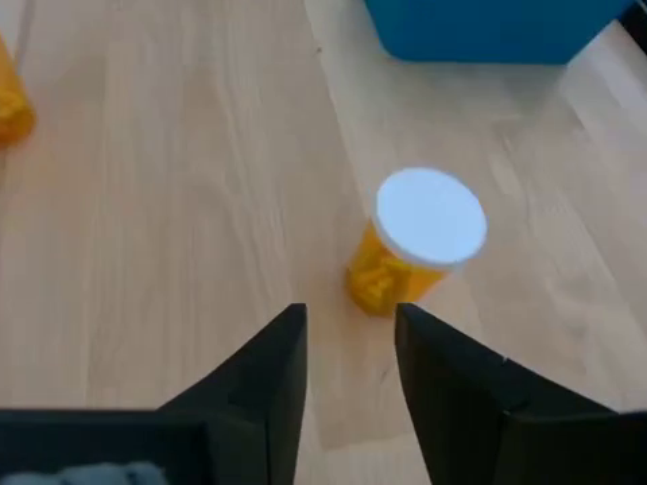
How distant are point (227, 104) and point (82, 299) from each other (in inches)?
5.65

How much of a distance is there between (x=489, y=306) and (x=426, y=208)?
89mm

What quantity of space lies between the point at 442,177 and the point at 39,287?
0.18 metres

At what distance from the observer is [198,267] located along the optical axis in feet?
0.69

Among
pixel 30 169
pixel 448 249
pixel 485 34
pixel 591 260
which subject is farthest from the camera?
pixel 485 34

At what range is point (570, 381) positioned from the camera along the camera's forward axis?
21.7cm

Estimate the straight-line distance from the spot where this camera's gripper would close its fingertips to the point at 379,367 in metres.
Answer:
0.10

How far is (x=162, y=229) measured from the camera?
8.53 inches

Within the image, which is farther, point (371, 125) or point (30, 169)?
point (371, 125)

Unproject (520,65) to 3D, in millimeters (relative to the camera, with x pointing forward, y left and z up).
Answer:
(348, -155, 140)

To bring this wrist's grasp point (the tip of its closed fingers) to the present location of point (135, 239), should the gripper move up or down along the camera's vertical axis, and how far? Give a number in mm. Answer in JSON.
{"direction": "up", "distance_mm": 21}

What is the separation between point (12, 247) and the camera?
7.76 inches

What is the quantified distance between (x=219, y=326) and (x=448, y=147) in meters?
0.18

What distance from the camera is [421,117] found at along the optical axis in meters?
0.29

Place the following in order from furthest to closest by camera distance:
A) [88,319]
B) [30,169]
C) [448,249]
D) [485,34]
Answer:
[485,34] > [30,169] > [88,319] > [448,249]

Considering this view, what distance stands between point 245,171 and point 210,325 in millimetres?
91

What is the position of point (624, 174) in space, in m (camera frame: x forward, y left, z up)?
(0.305, -0.207, 0.047)

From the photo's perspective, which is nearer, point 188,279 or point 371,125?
point 188,279

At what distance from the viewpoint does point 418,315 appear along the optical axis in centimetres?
9.7

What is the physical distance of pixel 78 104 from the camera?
0.811 ft

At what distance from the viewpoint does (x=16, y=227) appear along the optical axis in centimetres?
20.3

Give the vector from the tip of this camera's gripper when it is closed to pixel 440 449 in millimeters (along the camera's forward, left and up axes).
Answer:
(-30, -14, -18)

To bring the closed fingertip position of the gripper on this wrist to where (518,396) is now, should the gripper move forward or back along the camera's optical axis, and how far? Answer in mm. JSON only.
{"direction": "back", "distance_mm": 47}

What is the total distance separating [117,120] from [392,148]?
16.4 cm

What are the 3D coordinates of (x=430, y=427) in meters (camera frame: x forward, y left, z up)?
(0.084, -0.020, -0.035)

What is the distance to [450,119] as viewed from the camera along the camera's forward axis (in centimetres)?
30.0

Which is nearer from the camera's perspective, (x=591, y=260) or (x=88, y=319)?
(x=88, y=319)
